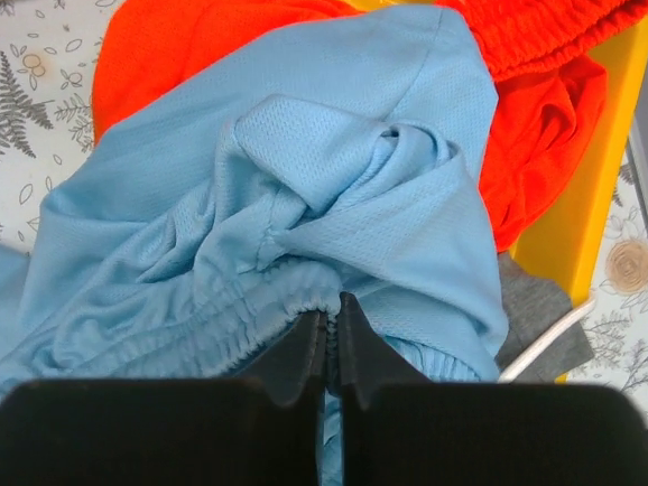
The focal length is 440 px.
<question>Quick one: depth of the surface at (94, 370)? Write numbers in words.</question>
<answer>Sixteen centimetres.</answer>
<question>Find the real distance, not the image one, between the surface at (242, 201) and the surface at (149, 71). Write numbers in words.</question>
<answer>Eight centimetres.</answer>
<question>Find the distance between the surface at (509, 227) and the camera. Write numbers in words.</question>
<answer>Twenty-four centimetres.</answer>
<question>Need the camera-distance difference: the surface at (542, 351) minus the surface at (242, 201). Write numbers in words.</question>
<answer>Five centimetres.</answer>
